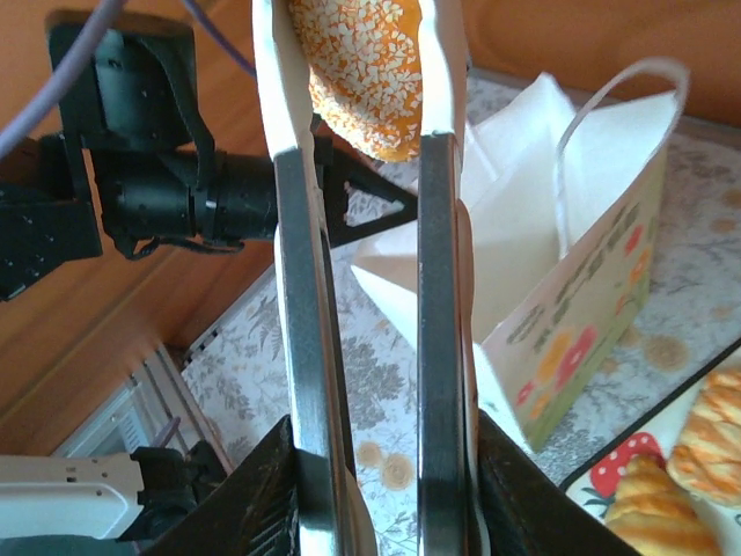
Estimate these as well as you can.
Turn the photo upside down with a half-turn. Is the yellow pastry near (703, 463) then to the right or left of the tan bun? Left
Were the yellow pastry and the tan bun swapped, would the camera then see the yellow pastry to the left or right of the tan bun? Left
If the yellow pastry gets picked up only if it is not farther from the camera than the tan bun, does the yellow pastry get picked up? No
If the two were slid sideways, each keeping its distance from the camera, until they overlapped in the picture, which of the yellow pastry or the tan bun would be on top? The tan bun
